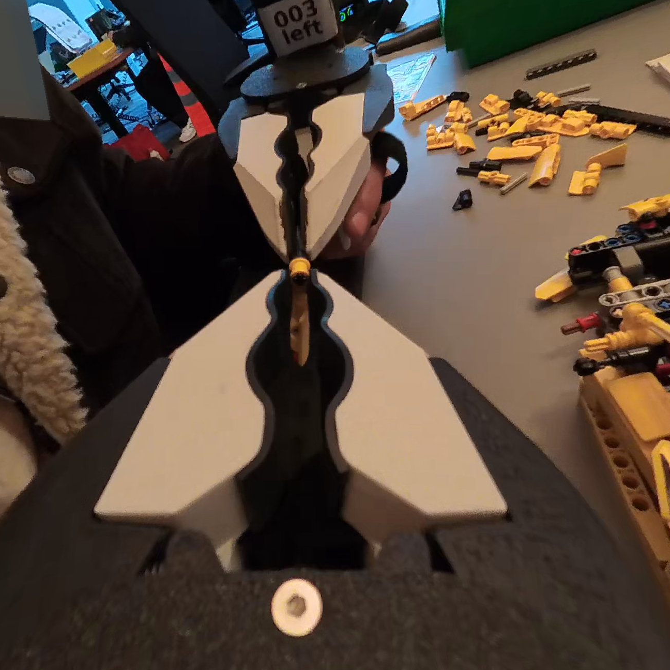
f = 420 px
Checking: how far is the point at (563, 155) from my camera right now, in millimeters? Around 313 mm
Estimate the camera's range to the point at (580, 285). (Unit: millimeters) Around 239 mm
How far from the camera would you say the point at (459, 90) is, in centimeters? Around 44.3 cm
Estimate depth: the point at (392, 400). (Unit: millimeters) Around 85 mm
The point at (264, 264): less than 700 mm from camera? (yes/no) Yes
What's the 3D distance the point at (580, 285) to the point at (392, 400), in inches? Around 7.9 in
